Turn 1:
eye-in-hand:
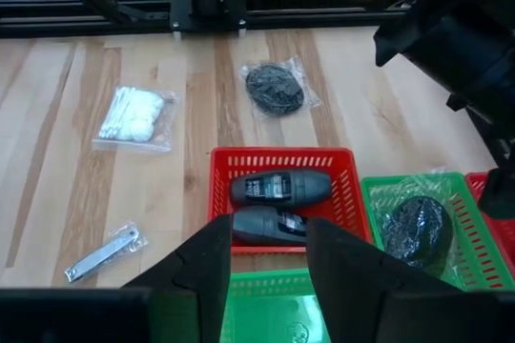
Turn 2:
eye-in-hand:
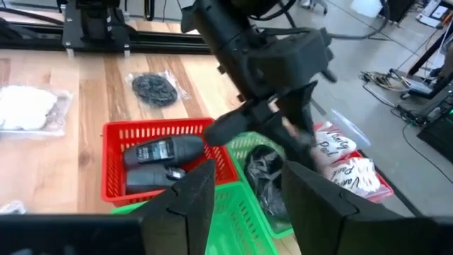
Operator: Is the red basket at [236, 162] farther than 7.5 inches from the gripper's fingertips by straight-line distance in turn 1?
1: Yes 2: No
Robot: 1
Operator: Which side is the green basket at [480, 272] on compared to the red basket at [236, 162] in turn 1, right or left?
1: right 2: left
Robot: 1
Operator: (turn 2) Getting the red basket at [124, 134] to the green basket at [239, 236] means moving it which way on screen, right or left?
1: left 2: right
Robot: 2
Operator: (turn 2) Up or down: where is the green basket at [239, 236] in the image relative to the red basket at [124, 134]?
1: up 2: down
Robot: 2
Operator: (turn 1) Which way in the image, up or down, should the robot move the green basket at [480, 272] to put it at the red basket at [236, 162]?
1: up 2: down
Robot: 1
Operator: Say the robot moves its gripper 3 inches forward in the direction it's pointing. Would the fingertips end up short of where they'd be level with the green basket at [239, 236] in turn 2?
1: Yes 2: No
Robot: 1
